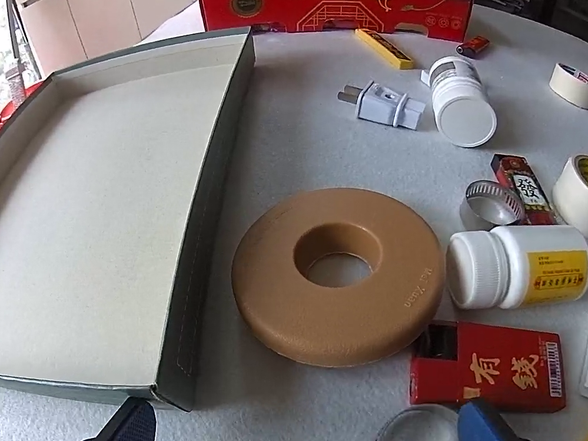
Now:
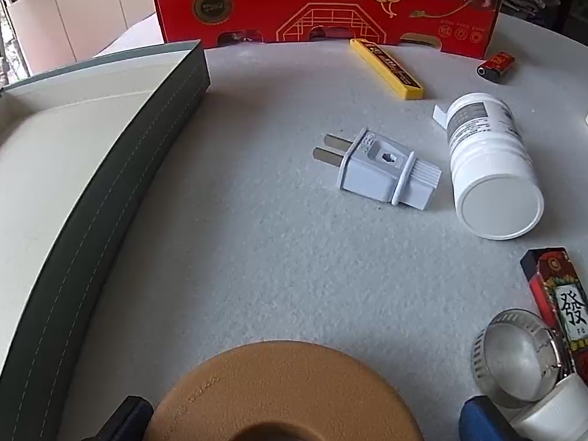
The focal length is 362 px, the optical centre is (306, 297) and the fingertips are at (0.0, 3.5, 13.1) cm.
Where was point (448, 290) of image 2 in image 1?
[435, 172]
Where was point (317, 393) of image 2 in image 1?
[358, 205]
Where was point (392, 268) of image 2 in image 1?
[396, 159]
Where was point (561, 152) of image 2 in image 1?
[523, 101]
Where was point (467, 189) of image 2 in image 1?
[441, 110]
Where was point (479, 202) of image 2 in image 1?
[451, 118]
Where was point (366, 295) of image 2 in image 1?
[380, 172]
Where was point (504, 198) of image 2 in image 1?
[468, 115]
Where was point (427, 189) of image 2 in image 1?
[415, 113]
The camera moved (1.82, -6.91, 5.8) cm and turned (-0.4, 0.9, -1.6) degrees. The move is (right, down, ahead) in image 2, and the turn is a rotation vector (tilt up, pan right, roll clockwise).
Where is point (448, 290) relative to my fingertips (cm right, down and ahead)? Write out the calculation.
Same point in image 1: (435, 172)
Lens distortion: too large to triangulate
Estimated depth ≈ 13.4 cm
Right of the camera ≈ 5.6 cm
Down from the camera ≈ -0.3 cm
From the fingertips = (right, down, depth) - fingertips = (5.6, -0.3, 13.4) - (0.0, 3.5, 13.1) = (5.6, -3.8, 0.3) cm
Between the fingers? no
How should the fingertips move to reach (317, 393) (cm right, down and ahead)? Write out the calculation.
Same point in image 1: (358, 205)
Lens distortion: small
Without the rotation = (358, 205) rotated by (0.4, -0.9, 1.6) degrees = (355, 204)
Disparity in y = 204 - 393 = -189 px
Pixels from centre = 204 - 297 = -93 px
Depth = (focal length * move down - pixels from centre * move ahead) / disparity = (362 * (-6.91) - (-93) * 5.8) / (-189) = (-2501.42 - (-539.4)) / (-189) = -1962.02 / (-189) = 10.4 cm
Right of the camera = (x - centre x) * depth / focal length = (317 - 306) * 10.4 / 362 = 0.3 cm
Down from the camera = (y - centre y) * depth / focal length = (393 - 297) * 10.4 / 362 = 2.8 cm
From the fingertips = (right, down, depth) - fingertips = (0.3, 2.8, 10.4) - (0.0, 3.5, 13.1) = (0.3, -0.7, -2.7) cm
Between the fingers? maybe
